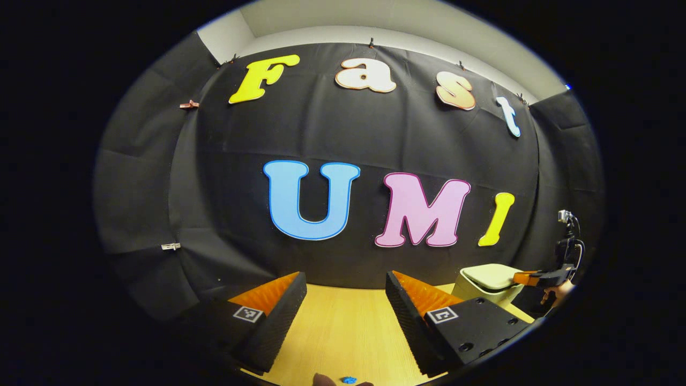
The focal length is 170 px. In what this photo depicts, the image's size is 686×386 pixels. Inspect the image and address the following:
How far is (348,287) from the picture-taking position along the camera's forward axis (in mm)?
672

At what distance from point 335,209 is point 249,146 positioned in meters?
0.407

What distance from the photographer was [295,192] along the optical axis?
1.831 feet

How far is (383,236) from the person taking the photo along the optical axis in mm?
581

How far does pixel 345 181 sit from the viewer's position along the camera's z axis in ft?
1.826

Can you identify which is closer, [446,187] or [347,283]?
[446,187]

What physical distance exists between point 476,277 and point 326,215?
0.541 meters

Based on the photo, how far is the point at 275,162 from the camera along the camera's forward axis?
0.538 m

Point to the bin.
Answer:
[489, 281]

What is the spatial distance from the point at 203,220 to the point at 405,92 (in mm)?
1013

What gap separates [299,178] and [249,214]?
0.252 m

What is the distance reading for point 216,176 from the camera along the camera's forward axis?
0.536 m

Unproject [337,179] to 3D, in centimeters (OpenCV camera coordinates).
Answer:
(-2.1, -6.1, 55.5)

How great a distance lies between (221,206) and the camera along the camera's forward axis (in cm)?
55.5

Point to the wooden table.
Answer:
(343, 332)

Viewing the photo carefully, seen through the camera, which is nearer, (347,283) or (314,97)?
(314,97)

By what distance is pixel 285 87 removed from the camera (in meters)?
0.514

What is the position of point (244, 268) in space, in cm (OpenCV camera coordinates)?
(-45.7, 37.7, 63.1)
